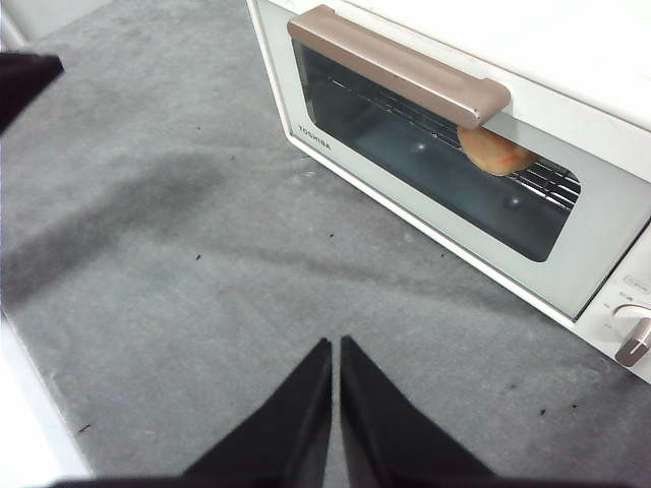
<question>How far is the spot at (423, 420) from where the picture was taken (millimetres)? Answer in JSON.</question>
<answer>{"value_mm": 81}</answer>
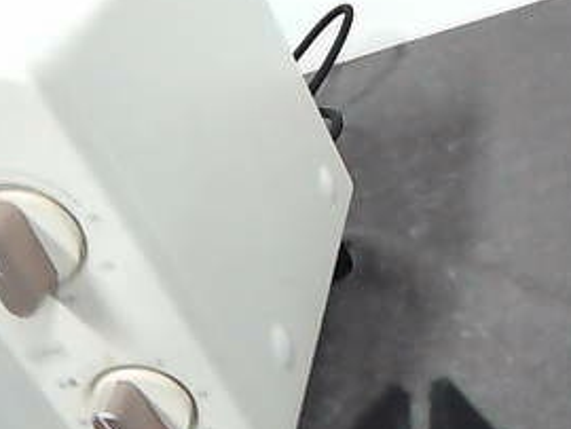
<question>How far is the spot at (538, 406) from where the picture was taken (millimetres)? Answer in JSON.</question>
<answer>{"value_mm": 369}</answer>
